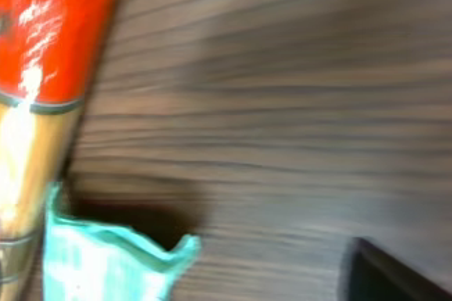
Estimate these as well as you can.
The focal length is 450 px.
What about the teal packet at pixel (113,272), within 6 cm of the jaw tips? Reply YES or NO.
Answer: NO.
